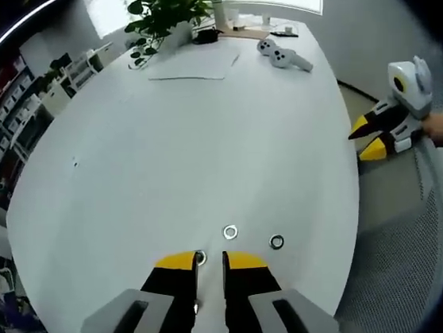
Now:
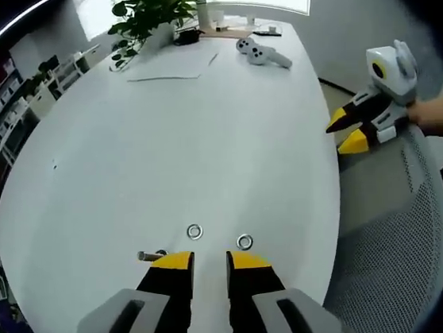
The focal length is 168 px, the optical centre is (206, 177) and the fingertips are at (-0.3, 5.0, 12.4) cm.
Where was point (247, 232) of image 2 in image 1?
[276, 232]
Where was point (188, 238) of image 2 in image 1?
[223, 239]
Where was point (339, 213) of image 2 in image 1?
[357, 216]
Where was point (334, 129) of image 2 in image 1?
[356, 136]
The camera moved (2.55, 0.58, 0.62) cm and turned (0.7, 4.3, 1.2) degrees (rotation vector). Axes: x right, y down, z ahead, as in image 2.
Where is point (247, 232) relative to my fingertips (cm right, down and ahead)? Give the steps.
Same point in image 1: (276, 232)
Lens distortion: too large to triangulate
Estimated depth: about 19.2 cm
Right of the camera: about 4.9 cm
Down from the camera: about 6.7 cm
From the fingertips = (right, down, depth) - fingertips = (4.9, 6.7, 19.2) - (-0.3, 5.0, 12.4) = (5.2, 1.7, 6.8) cm
If I closed now, would that point be between the fingertips? no
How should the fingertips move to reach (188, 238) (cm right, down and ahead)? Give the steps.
Same point in image 1: (223, 239)
Lens distortion: too large to triangulate
Estimated depth: about 19.7 cm
Right of the camera: about -2.2 cm
Down from the camera: about 7.6 cm
From the fingertips = (right, down, depth) - fingertips = (-2.2, 7.6, 19.7) - (-0.3, 5.0, 12.4) = (-1.9, 2.6, 7.3) cm
If I closed now, would that point be between the fingertips? no
